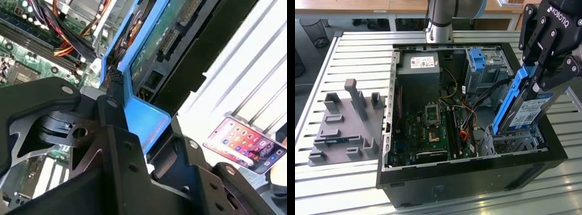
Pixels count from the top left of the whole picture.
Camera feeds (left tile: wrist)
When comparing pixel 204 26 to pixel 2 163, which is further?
pixel 204 26

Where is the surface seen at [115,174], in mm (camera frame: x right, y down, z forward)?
(-8, 18, 73)

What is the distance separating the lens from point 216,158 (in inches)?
21.54

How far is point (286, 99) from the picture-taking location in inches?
19.67

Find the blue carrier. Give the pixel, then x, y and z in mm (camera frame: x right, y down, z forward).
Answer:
(147, 115), at (1, 4, 129)

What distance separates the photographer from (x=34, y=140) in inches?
3.97

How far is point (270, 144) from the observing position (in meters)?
0.54

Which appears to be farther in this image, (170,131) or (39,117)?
(170,131)

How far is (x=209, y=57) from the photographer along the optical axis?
0.402 ft

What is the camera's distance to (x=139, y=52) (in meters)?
0.16

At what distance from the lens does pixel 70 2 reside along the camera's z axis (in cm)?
33.1

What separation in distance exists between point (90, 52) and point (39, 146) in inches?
10.01

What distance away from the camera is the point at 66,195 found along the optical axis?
0.217 ft

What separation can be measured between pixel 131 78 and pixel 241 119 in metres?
0.41

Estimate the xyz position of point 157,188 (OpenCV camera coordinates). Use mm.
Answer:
(4, 26, 87)

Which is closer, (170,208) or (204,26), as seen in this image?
(170,208)

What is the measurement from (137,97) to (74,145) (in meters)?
0.04

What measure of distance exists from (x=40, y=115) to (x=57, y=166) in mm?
434
